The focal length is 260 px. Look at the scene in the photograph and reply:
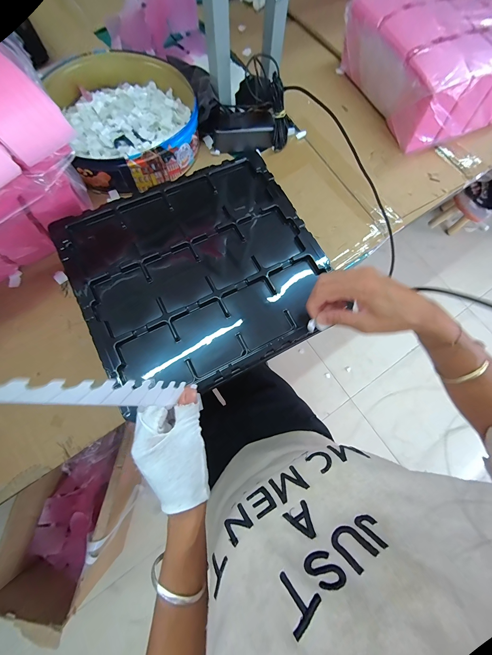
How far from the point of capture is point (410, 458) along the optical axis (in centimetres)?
107.2

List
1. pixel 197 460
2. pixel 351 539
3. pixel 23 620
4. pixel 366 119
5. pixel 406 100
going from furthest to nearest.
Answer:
1. pixel 23 620
2. pixel 366 119
3. pixel 406 100
4. pixel 197 460
5. pixel 351 539

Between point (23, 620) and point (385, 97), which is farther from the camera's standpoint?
point (23, 620)

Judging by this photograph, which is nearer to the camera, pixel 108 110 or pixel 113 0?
pixel 108 110

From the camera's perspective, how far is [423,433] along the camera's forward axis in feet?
3.589

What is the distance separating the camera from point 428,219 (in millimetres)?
1356

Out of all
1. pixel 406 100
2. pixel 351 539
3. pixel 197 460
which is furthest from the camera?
pixel 406 100

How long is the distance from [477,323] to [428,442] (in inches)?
25.71

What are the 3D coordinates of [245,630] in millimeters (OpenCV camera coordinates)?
(0, 220, 187)

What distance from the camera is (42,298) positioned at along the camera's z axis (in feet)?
1.525

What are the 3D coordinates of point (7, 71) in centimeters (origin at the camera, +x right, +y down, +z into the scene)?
(-26.6, -28.5, 28.7)

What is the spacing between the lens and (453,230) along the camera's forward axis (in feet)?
4.501

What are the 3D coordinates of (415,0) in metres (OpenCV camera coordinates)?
(0.325, -0.628, 0.493)

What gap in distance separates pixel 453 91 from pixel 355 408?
1047 mm

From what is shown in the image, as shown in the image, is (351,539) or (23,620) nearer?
(351,539)

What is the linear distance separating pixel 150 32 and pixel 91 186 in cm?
43.4

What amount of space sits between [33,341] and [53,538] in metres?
0.781

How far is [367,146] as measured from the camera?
577mm

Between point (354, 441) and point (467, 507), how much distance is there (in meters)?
0.995

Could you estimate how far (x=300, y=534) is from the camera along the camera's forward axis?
0.230 metres

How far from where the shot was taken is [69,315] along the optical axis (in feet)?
1.496

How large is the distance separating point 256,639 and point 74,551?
3.369 feet

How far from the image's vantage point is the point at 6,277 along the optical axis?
0.465 m
